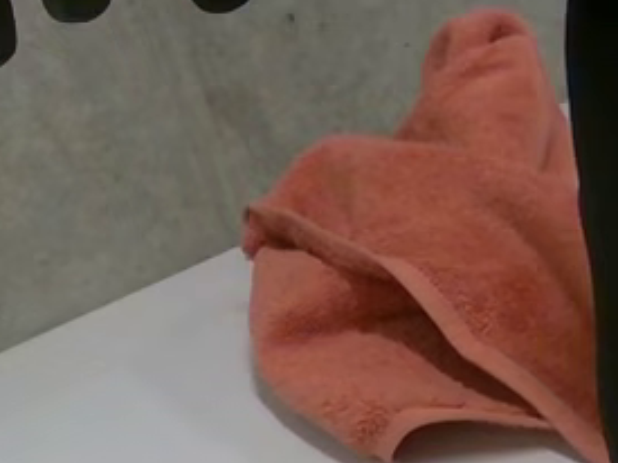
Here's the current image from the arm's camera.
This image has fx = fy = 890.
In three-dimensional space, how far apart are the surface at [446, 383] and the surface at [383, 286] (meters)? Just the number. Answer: 0.062
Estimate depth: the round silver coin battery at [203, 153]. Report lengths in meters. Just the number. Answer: Not in the image
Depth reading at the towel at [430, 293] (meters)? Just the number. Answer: 0.339
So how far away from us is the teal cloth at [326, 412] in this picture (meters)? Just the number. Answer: Teal cloth not visible
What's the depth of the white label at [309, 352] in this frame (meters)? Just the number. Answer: No white label in view
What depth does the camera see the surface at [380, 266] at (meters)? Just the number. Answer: 0.359
